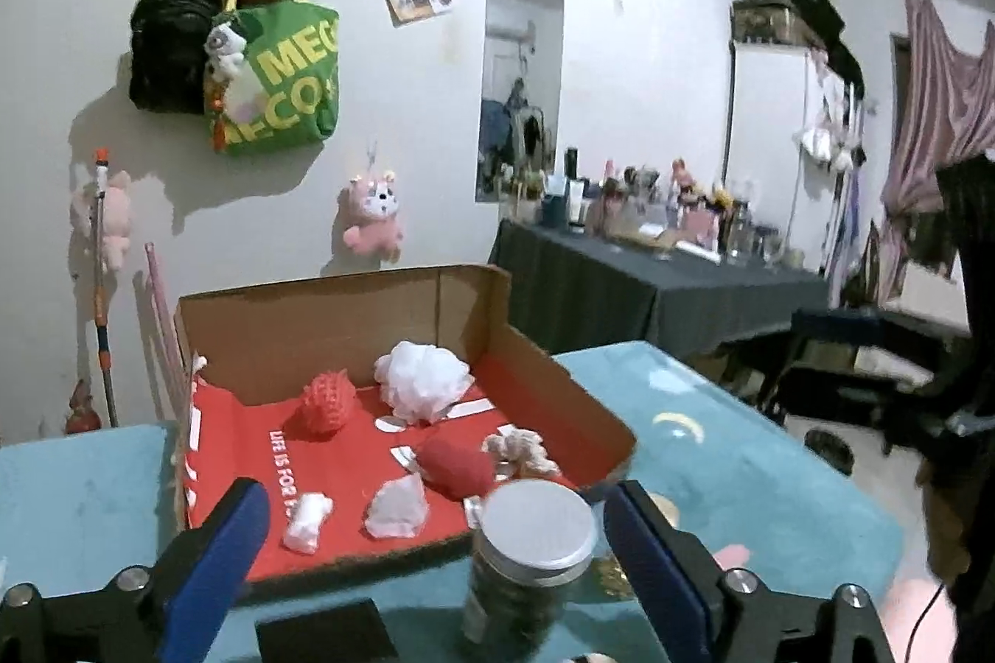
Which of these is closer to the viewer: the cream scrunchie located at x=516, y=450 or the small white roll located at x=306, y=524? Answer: small white roll
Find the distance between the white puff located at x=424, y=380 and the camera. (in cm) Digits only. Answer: 45.5
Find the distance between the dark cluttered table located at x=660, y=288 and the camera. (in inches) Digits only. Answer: 34.2
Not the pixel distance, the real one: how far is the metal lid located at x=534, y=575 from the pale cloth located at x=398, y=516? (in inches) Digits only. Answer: 6.9
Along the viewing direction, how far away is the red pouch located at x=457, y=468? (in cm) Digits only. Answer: 37.6
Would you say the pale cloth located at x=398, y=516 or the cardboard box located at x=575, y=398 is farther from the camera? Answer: cardboard box
